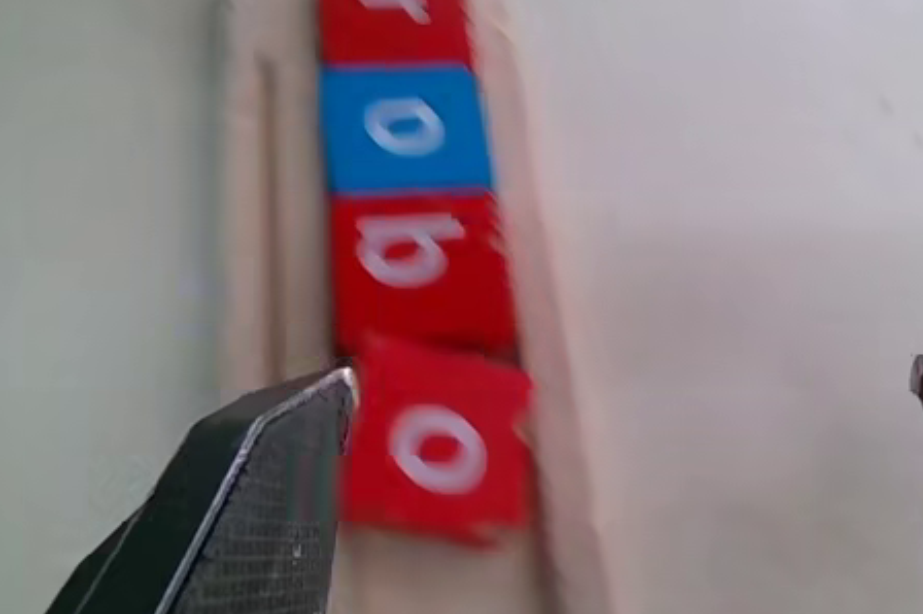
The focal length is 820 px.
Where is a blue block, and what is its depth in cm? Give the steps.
Location: (400, 128)
Edge pixels: (322, 133), (485, 129)
Apparent size = sqrt((485 - 322)^2 + (133 - 129)^2) = 163 px
Actual size ≈ 3.1 cm
Distance from the camera = focal length * actual size / apparent size = 820 * 3.1 / 163 = 15.6 cm
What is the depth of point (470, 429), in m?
0.134
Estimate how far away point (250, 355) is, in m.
0.140
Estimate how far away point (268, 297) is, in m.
0.146
